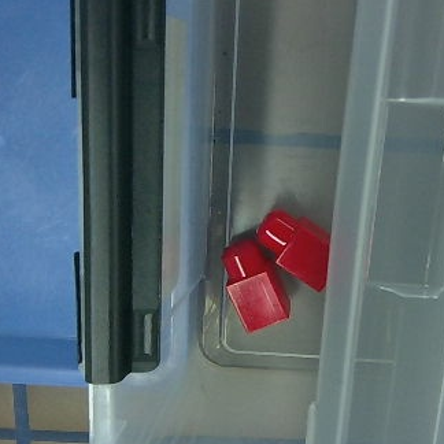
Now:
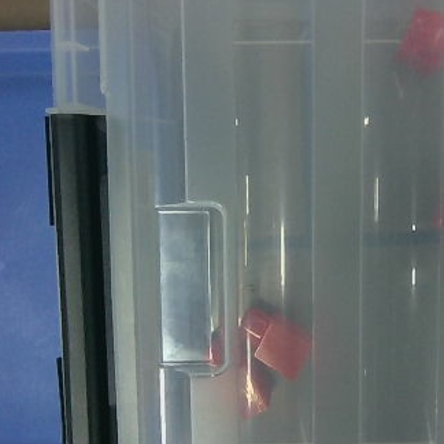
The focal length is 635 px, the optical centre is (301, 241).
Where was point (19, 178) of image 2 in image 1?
[24, 42]
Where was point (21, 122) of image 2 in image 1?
out of view
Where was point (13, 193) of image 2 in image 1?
[15, 59]
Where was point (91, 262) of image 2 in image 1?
[120, 145]
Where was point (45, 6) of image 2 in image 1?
out of view
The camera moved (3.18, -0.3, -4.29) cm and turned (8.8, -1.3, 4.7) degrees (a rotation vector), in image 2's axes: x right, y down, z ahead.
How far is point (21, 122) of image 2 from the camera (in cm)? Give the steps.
Match in image 1: out of view, so can't triangulate
Depth ≈ 46.5 cm
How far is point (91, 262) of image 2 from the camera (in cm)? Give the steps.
Match in image 1: (120, 145)
Lens distortion: small
Without the rotation = (120, 145) rotated by (-8.8, 1.3, -4.7) degrees = (134, 258)
Shift in x = 134 − 91 = 43 px
Pixels from centre = 134 − 301 = -167 px
Depth = (focal length × move right − pixels from centre × move ahead) ÷ shift = (635 × 3.18 − (-167) × (-4.29)) ÷ 43 = (2019.3 − 716.43) ÷ 43 = 1302.87 ÷ 43 = 30.3 cm
